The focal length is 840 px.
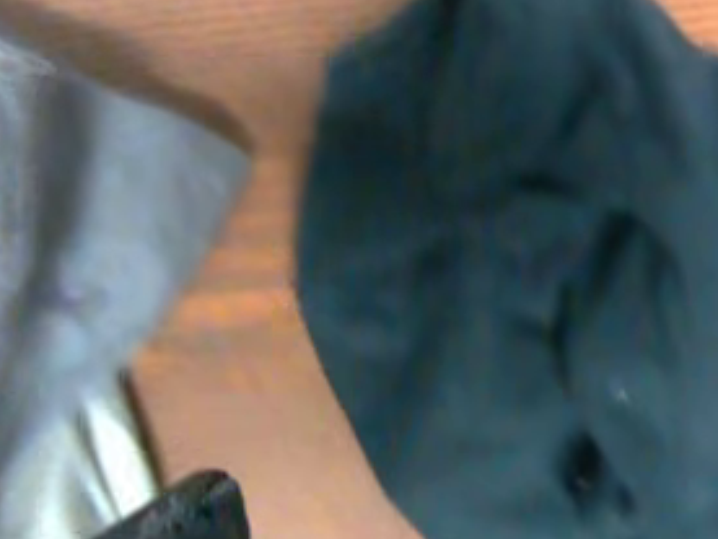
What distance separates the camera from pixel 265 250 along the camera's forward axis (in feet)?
1.012

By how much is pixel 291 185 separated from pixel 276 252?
2.5 centimetres

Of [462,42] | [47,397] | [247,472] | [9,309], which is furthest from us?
[462,42]

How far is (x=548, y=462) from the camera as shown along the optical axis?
0.923 feet

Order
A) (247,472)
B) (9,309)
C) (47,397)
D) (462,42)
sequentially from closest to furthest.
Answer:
(9,309) → (47,397) → (247,472) → (462,42)

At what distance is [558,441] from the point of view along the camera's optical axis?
28.3 centimetres

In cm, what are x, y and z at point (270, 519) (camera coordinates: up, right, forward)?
(-8.0, -2.6, 28.8)

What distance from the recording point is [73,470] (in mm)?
272

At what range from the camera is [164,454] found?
29.6cm

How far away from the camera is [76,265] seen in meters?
0.275

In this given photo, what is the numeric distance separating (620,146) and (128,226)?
171mm

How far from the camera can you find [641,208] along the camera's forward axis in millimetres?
296

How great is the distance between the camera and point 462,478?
0.284 meters

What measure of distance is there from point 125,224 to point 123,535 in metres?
0.205

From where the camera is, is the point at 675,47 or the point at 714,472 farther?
the point at 675,47

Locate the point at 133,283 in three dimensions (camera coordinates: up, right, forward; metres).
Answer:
(-0.004, -0.067, 0.280)

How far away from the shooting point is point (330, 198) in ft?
1.015

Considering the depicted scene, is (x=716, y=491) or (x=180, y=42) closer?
(x=716, y=491)

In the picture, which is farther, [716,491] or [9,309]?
[716,491]

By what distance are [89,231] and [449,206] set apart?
0.380ft

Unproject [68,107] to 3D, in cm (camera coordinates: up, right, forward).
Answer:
(4.9, -8.5, 27.3)

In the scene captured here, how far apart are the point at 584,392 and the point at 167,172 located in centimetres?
15.5

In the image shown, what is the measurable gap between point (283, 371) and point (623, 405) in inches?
4.57
